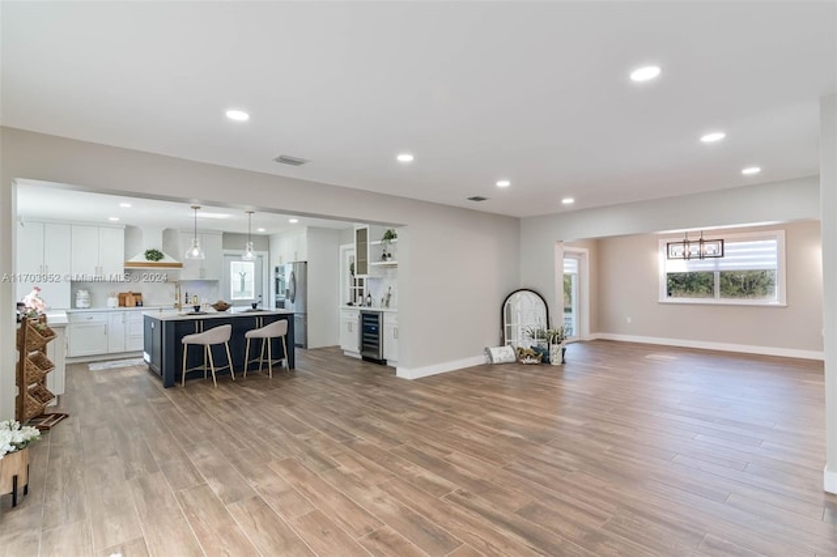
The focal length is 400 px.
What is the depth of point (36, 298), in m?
4.488
